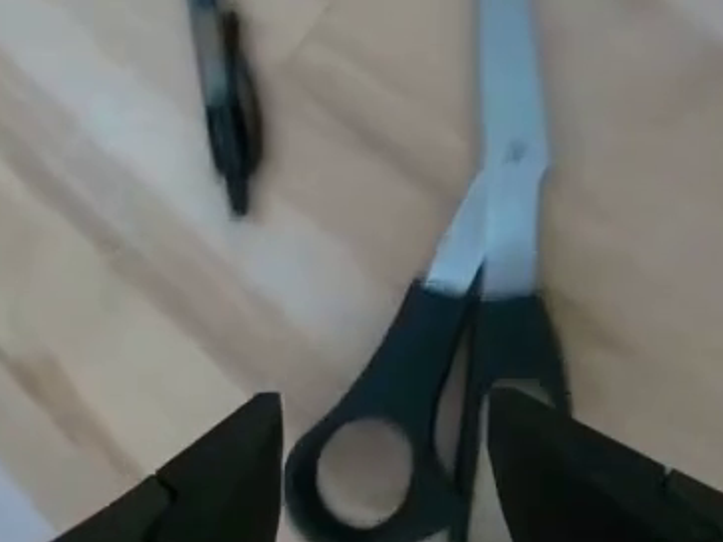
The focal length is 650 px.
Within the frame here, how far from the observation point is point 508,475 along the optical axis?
0.10m

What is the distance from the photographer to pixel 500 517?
0.15 m

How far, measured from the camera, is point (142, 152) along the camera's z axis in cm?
16.7

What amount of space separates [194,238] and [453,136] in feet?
0.23

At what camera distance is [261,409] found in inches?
3.75

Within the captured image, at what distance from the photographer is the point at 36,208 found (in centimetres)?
17.3

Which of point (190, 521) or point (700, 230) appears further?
point (700, 230)

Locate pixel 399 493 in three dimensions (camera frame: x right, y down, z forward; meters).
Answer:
(0.009, 0.054, 0.155)

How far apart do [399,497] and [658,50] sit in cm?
11.7

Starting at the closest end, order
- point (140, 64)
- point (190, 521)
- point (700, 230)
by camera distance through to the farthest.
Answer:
point (190, 521), point (700, 230), point (140, 64)

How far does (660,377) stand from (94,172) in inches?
5.85

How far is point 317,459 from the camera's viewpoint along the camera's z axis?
6.00 inches

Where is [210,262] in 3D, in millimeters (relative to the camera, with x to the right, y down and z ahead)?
(-39, -2, 164)

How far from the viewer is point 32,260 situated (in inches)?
6.81

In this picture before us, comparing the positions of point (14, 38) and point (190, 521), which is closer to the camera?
point (190, 521)

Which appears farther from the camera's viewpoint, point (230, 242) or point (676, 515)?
point (230, 242)

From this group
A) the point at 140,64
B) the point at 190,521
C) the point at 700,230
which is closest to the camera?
the point at 190,521

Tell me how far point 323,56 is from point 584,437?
0.365 feet

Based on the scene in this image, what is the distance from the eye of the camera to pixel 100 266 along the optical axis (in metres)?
0.17

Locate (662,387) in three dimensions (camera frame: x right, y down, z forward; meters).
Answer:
(0.066, 0.026, 0.146)

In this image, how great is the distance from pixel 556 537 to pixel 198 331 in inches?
4.24

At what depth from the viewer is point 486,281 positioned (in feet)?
0.48

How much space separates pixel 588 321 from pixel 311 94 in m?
0.09
